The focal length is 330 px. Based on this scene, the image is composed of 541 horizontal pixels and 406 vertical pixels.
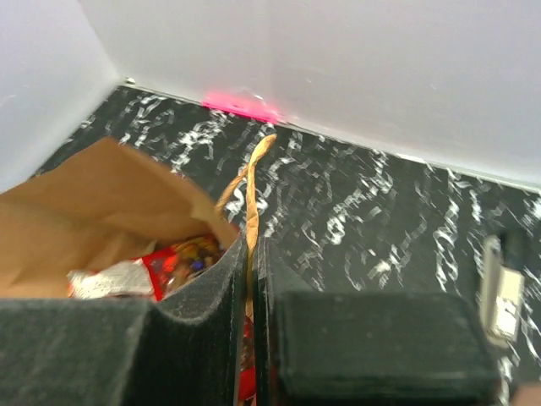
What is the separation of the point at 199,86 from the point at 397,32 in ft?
1.30

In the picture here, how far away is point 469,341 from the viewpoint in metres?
0.03

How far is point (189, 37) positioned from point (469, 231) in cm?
56.7

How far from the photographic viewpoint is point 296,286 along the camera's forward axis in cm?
8.8

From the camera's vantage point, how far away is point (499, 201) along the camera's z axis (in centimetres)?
51.7

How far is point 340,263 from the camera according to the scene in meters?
0.48

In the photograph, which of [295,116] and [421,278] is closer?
[421,278]

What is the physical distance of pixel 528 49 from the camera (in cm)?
40.1

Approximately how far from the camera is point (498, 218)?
50.2cm

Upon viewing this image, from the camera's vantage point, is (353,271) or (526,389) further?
(353,271)

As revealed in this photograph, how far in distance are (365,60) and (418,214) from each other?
0.813ft

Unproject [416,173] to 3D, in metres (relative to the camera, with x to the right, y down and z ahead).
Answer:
(0.244, -0.054, 0.557)

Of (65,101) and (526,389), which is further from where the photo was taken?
(65,101)

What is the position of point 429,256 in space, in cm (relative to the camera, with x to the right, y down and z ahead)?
(22.9, 7.3, 47.8)

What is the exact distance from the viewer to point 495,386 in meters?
0.03

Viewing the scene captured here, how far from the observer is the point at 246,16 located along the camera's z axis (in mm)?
517

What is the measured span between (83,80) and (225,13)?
1.168ft
